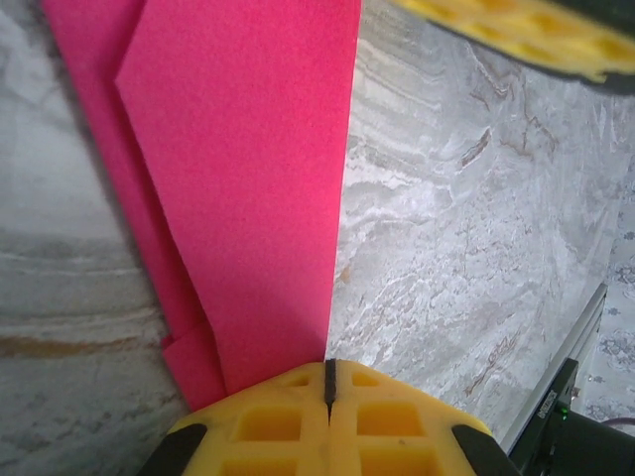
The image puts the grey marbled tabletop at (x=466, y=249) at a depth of six inches.
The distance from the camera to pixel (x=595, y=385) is twenty-four inches.
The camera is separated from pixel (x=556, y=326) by thirteen inches.
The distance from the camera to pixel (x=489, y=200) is six inches.
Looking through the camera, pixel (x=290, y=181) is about three inches away.
